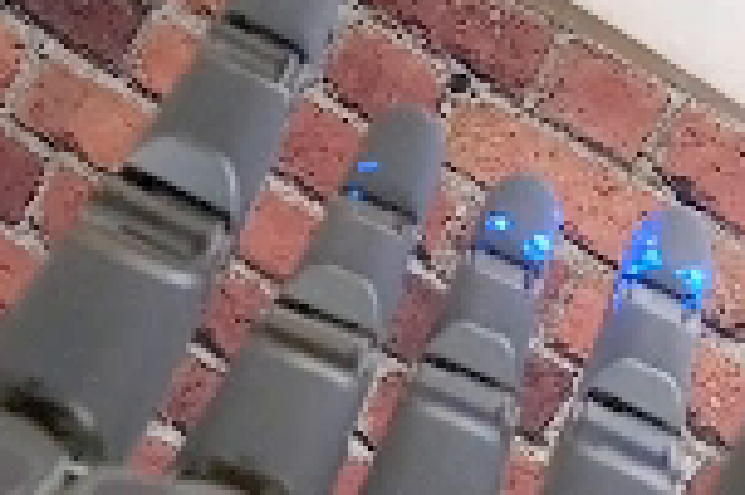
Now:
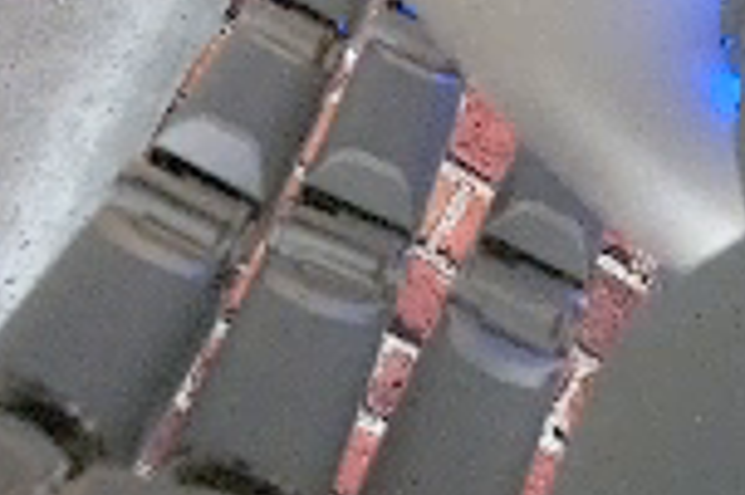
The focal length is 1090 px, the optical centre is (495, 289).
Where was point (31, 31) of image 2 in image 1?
out of view
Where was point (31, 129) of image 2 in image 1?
out of view
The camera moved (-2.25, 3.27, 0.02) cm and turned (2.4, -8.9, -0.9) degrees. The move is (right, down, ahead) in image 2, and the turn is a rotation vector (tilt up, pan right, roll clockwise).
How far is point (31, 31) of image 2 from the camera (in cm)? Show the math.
In image 1: out of view, so can't triangulate
Estimated depth ≈ 87.2 cm
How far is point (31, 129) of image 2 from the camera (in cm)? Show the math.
In image 1: out of view, so can't triangulate
Estimated depth ≈ 92.7 cm
